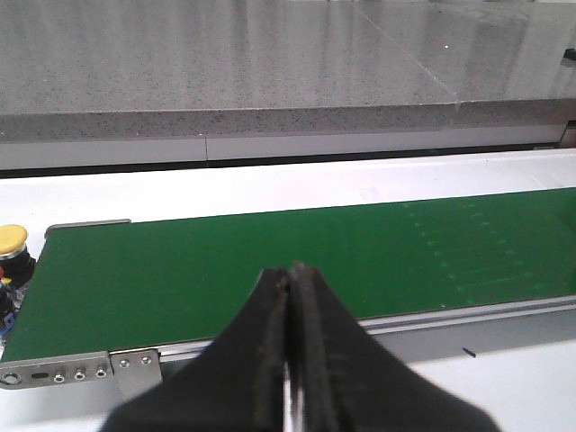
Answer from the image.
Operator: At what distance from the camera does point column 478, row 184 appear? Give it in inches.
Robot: Around 25.7 in.
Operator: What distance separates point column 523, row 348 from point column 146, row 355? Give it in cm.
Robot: That's roughly 34.7 cm.
